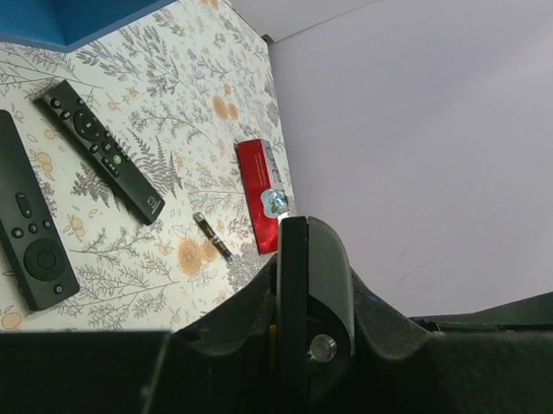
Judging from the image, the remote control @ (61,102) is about 6 in long.
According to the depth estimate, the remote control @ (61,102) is 13 in from the camera.
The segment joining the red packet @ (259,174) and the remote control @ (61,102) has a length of 13 in.
